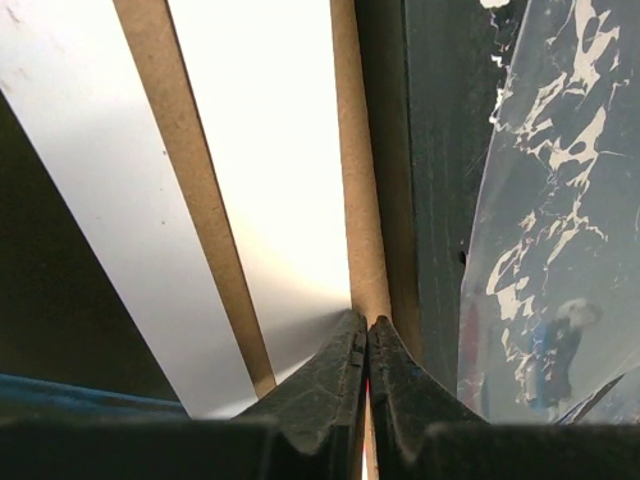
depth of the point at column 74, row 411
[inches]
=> About 4.2 in
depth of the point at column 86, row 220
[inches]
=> About 3.4 in
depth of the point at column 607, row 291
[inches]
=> About 11.4 in
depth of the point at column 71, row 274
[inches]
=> About 3.6 in
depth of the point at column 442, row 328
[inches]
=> About 6.1 in
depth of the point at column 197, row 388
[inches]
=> About 4.9 in
